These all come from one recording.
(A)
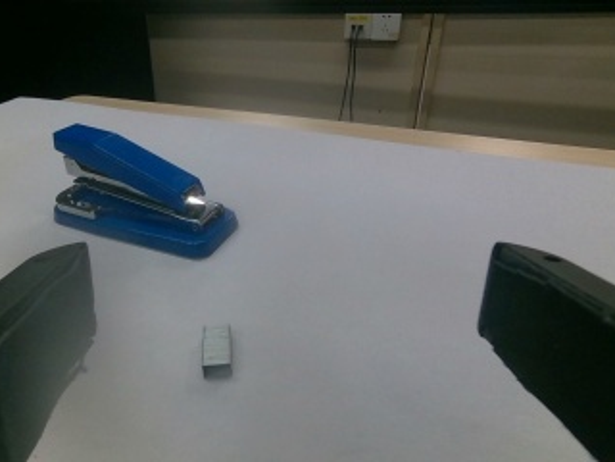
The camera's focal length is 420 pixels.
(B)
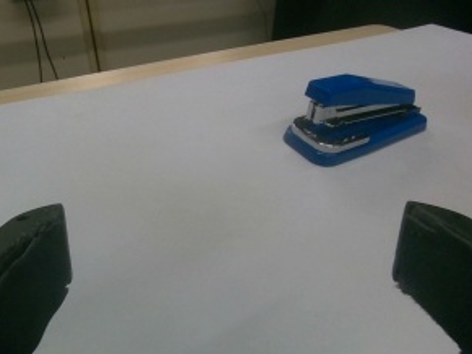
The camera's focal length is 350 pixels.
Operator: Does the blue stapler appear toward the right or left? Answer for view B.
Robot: right
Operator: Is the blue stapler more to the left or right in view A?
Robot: left
